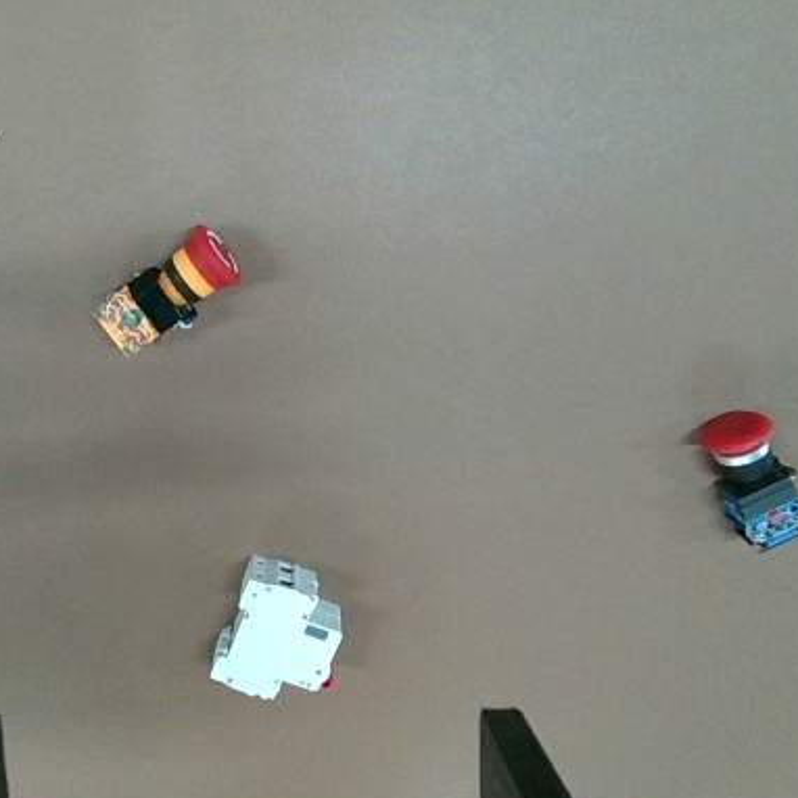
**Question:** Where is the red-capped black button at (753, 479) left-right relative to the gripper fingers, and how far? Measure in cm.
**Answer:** right 27.6 centimetres

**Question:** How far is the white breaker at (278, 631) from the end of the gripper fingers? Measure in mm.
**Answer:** 328 millimetres

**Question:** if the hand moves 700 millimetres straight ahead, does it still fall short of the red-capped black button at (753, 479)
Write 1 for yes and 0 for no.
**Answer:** 0

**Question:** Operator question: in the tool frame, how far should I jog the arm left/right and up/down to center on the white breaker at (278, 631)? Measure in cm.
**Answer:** right 0.4 centimetres and down 9.7 centimetres

